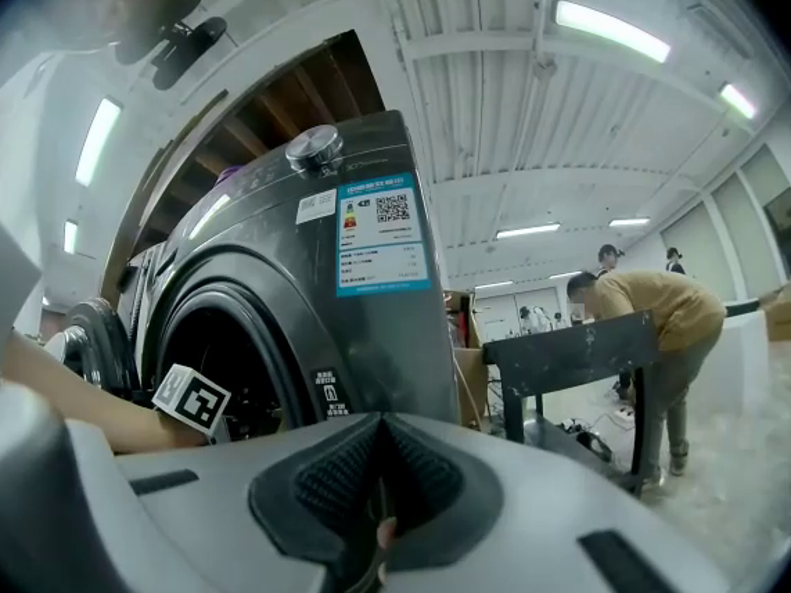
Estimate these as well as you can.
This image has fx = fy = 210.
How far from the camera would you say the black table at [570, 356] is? 410 mm
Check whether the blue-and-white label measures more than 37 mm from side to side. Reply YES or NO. YES
